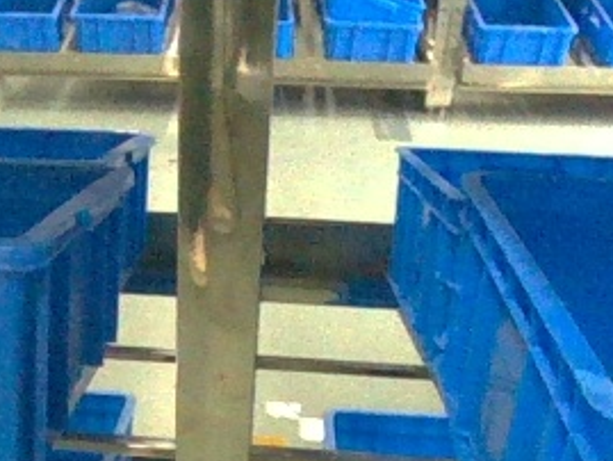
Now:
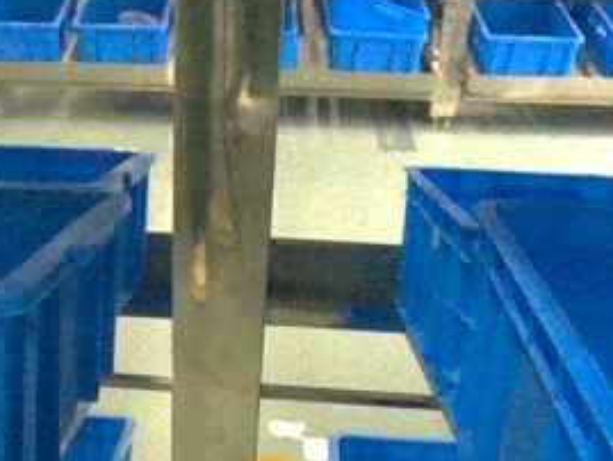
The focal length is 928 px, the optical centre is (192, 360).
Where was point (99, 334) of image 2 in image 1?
[103, 302]
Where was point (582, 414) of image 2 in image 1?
[552, 353]
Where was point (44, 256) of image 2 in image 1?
[54, 220]
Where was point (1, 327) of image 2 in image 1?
[16, 282]
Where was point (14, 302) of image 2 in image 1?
[29, 258]
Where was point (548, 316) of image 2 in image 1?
[524, 270]
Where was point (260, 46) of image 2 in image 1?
[258, 19]
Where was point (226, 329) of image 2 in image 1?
[226, 274]
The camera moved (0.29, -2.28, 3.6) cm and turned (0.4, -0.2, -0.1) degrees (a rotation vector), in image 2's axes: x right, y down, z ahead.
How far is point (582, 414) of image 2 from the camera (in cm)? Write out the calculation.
Match in image 1: (552, 353)
Lens distortion: small
Without the rotation = (552, 353) rotated by (-0.4, 0.2, 0.1) degrees = (556, 360)
Disparity in y = 360 - 414 = -54 px
Pixels from centre = 360 - 360 = 0 px
Depth = (focal length · move down - pixels from centre · move ahead) / disparity = (928 · (-2.28) - 0 · 3.6) / (-54) = (-2115.84 - 0) / (-54) = -2115.84 / (-54) = 39.2 cm
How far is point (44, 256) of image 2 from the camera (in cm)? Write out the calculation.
Match in image 1: (54, 220)
Lens distortion: small
Without the rotation = (54, 220) rotated by (-0.4, 0.2, 0.1) degrees = (58, 226)
Disparity in y = 226 - 256 = -30 px
Pixels from centre = 226 - 360 = -134 px
Depth = (focal length · move down - pixels from centre · move ahead) / disparity = (928 · (-2.28) - (-134) · 3.6) / (-30) = (-2115.84 - (-482.4)) / (-30) = -1633.44 / (-30) = 54.4 cm
